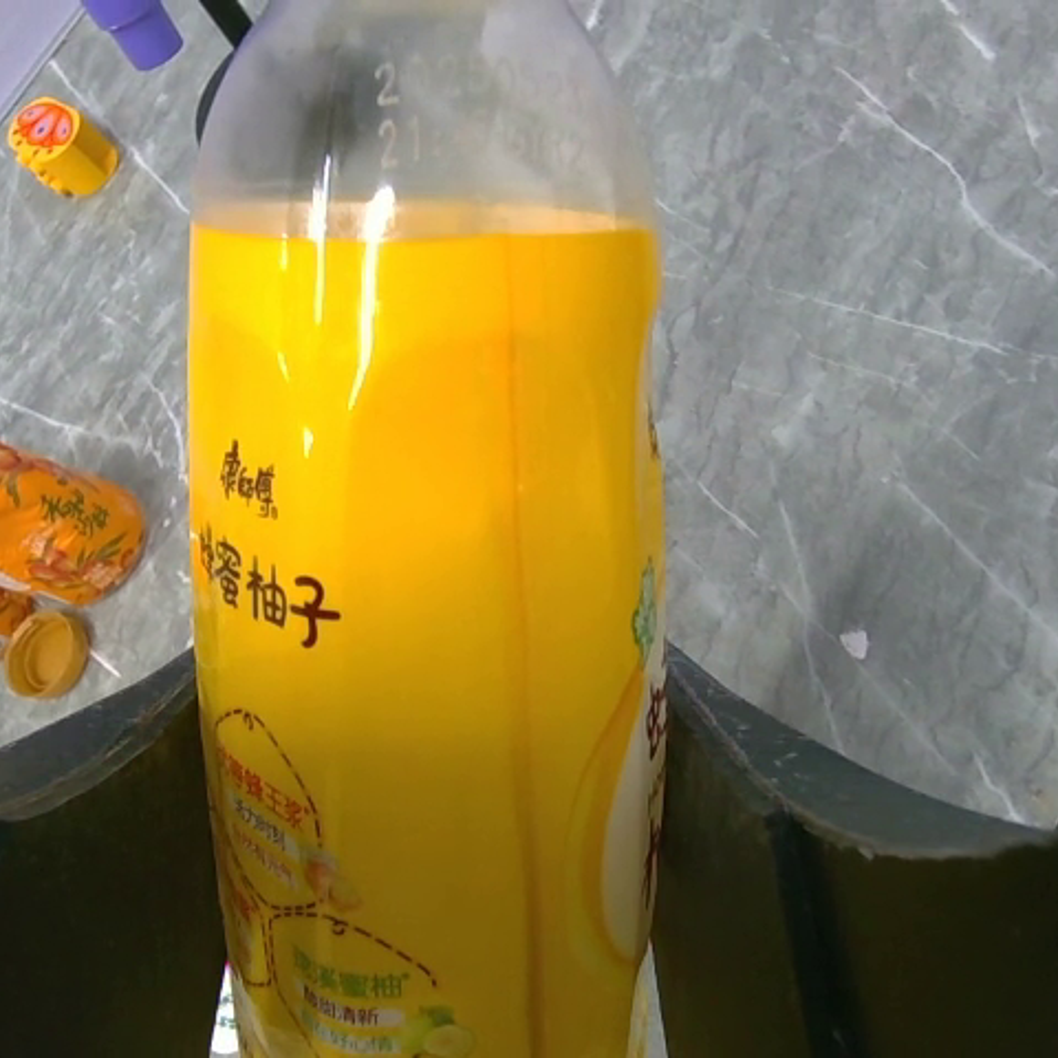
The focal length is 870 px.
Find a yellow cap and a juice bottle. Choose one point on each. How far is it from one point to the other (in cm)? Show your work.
Yellow cap: at (45, 655), depth ≈ 40.6 cm
Juice bottle: at (428, 463), depth ≈ 7.4 cm
Gap in the image plane ≈ 21.4 cm
Depth gap = 40.6 − 7.4 = 33.2 cm
Distance = √(gap in the image plane² + depth gap²) = √(21.4² + 33.2²) = 39.5 cm
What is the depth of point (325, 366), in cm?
7.3
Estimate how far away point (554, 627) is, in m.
0.080
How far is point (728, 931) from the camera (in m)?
0.031
